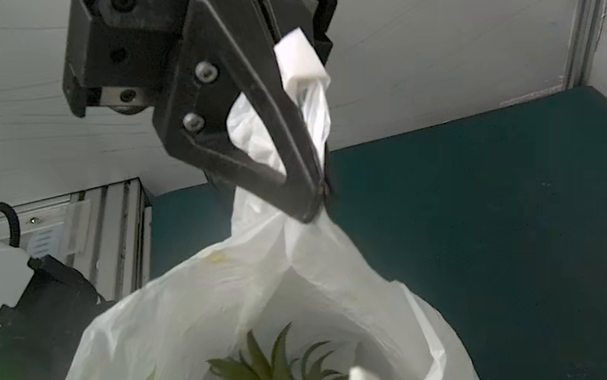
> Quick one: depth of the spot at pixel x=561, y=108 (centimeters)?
80.9 cm, roughly.
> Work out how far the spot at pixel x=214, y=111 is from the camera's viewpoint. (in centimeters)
It's 19.7 cm away.
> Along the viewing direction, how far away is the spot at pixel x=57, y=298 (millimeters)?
About 451 mm from the camera.
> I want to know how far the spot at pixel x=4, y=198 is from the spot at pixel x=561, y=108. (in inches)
Roughly 33.7 in in a straight line.
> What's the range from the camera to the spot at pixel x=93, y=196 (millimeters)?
Approximately 781 mm.
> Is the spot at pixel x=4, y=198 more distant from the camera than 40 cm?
Yes.
